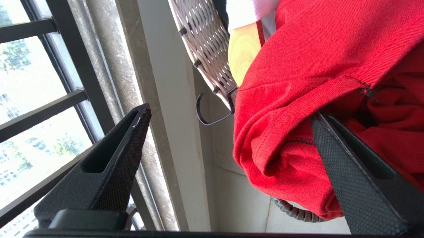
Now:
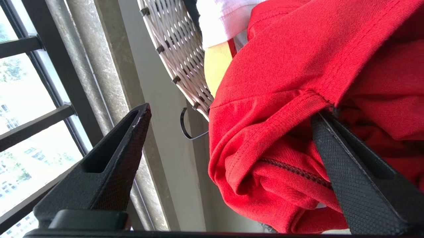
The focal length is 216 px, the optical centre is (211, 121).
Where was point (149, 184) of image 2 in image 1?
[157, 172]
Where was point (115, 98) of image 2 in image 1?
[128, 84]
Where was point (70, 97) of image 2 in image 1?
[83, 81]
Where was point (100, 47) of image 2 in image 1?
[114, 31]
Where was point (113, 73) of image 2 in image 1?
[126, 58]
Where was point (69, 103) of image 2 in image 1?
[81, 88]
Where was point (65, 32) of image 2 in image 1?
[78, 15]
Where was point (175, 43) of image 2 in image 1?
[197, 25]
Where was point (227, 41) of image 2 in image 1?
[255, 23]
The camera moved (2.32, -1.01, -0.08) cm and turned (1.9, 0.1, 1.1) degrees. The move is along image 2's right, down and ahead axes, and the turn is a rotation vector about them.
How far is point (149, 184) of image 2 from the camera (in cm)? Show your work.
Same point in image 1: (157, 172)
Lens distortion: small
Without the rotation = (157, 172) rotated by (-1.9, -0.1, -1.1) degrees = (157, 181)
Shift in x = 157 - 149 = 8 px, too small to triangulate
Depth ≈ 56.2 cm
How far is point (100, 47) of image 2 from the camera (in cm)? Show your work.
Same point in image 1: (114, 31)
Lens distortion: small
Without the rotation = (114, 31) rotated by (-1.9, -0.1, -1.1) degrees = (113, 41)
Shift in x = 113 - 100 = 13 px
Pixels from centre = 113 - 211 = -98 px
Depth = (focal length × move right - pixels from centre × move ahead) / shift = (216 × 2.32 - (-98) × (-0.08)) / 13 = (501.12 - 7.84) / 13 = 493.28 / 13 = 37.9 cm
